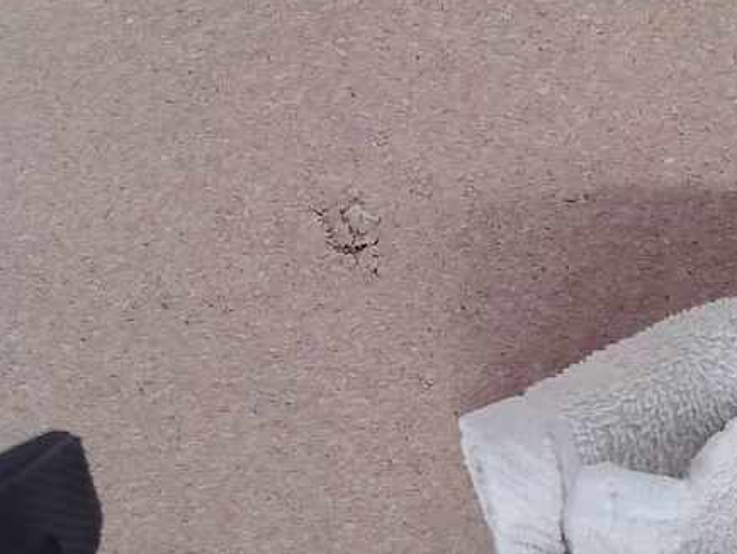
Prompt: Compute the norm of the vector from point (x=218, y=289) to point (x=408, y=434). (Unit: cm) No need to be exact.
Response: 6 centimeters

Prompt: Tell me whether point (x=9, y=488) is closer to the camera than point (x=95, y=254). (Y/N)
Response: Y

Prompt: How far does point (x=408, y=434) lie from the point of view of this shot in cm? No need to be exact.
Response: 21 centimeters

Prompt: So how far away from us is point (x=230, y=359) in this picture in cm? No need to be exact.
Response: 22 centimeters

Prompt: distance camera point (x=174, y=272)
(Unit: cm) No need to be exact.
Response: 22 centimeters

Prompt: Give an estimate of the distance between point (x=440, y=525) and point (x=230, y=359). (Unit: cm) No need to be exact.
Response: 6 centimeters

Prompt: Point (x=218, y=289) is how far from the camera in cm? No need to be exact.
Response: 22 centimeters

